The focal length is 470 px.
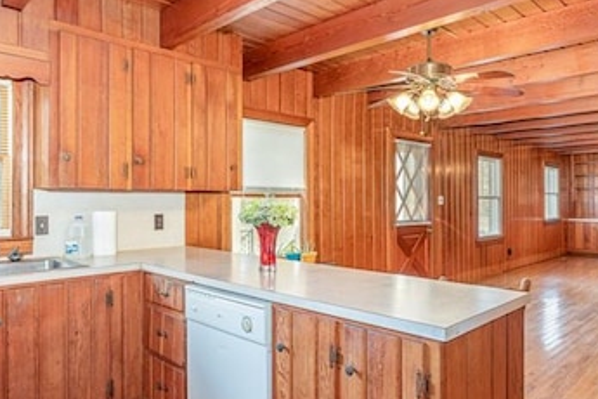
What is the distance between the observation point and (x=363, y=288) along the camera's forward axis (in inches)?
79.0

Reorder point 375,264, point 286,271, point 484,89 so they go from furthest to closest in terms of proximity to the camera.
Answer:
point 375,264 → point 484,89 → point 286,271

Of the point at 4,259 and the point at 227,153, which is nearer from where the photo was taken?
the point at 4,259

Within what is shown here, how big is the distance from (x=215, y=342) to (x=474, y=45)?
2931 mm

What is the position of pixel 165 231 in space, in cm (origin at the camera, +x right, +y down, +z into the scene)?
(-102, 25, 365)

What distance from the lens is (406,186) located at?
6190 mm

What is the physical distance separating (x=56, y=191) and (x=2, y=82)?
730 mm

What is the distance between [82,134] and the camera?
2934mm

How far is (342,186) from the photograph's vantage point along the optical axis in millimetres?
5153

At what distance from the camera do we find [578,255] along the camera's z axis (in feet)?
34.9

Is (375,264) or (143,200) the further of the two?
(375,264)

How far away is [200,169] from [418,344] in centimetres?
239

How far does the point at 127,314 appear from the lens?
9.37 feet

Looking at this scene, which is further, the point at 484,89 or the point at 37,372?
the point at 484,89

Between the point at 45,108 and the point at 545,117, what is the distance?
17.9 feet

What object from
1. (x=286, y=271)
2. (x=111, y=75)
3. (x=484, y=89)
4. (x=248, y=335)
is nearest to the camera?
(x=248, y=335)

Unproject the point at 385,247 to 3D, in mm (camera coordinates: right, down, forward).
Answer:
(1067, 585, 5669)

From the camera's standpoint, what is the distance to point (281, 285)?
210 cm

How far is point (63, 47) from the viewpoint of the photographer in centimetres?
289

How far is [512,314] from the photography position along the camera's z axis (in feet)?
5.94

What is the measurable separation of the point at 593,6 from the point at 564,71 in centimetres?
109

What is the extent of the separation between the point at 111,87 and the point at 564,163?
1062cm

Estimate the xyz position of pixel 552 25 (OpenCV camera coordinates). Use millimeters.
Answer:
(1775, -1218, 3210)
